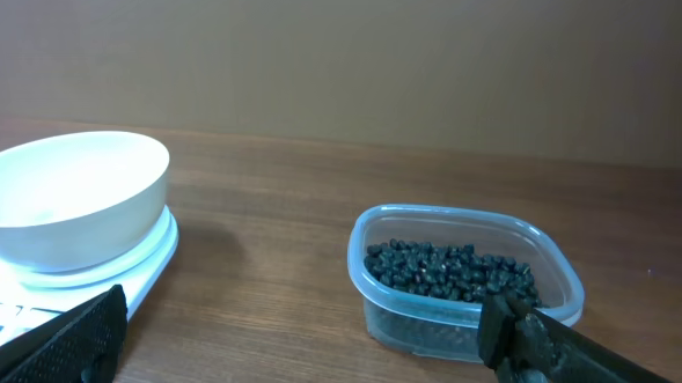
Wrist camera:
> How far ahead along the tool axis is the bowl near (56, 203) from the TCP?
25.5 centimetres
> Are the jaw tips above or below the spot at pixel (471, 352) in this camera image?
above
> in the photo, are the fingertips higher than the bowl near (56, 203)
no
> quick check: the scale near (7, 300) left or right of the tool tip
left
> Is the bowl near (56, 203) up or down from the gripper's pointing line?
down
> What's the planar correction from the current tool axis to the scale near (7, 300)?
23.9 centimetres to the left and 14.2 centimetres down
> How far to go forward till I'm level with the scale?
15.2 centimetres
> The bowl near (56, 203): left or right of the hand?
left
